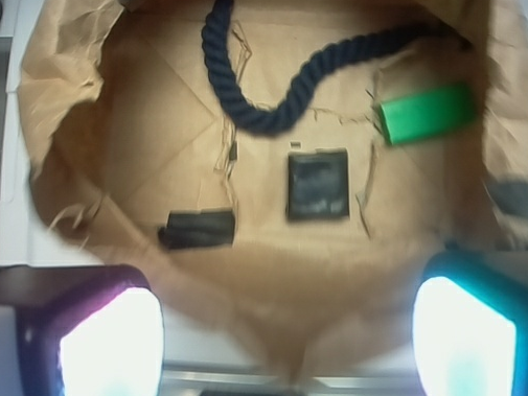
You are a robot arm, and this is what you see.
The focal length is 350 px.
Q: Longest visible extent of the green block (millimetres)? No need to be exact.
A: Best guess, 65 mm.
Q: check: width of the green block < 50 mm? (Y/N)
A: Y.
